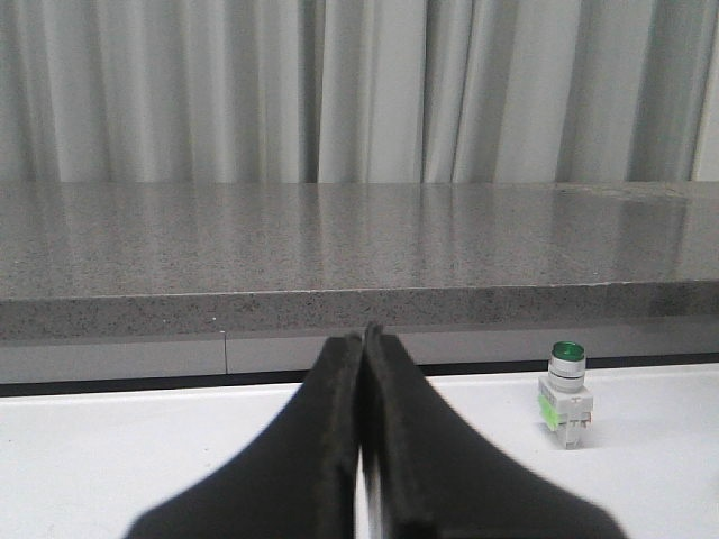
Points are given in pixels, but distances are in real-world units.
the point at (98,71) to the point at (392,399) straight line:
114.0 cm.
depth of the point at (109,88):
105.7 cm.
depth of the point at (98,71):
105.2 cm.
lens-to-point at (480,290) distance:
52.7 cm.
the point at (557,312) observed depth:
54.3 cm.
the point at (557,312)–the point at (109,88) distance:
92.1 cm.
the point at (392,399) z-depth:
9.1 cm.
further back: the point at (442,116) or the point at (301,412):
The point at (442,116).
